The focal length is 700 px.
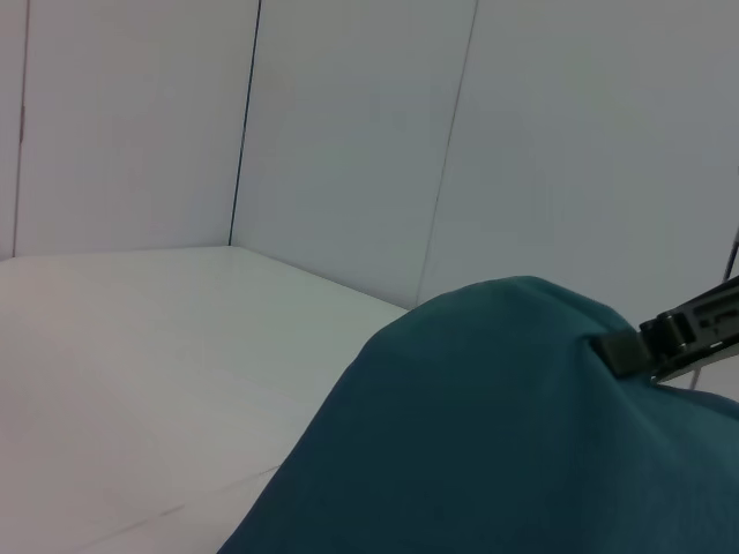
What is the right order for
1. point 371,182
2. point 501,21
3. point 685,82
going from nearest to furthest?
point 685,82
point 501,21
point 371,182

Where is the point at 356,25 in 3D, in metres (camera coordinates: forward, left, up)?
(1.065, 0.009, 0.385)

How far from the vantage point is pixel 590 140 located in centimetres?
87.5

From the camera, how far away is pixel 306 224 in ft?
3.787

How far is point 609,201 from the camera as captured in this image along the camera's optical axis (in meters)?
0.867

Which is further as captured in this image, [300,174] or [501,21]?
[300,174]

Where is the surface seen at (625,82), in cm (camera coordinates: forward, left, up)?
(84.6, -31.3, 23.8)

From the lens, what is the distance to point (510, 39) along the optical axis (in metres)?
0.927

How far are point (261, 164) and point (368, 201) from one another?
228mm

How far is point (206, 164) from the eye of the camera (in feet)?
3.802

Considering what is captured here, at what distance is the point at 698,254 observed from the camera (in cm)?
81.2

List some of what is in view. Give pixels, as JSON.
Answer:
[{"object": "lifted shirt", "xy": [497, 428]}]

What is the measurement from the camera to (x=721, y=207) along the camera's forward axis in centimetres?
79.5

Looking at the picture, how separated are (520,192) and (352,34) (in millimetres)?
366

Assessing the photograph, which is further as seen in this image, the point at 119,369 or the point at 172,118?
the point at 172,118

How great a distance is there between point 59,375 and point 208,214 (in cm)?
60.4

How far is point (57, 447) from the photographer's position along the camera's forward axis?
20.01 inches

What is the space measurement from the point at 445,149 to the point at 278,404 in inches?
19.78
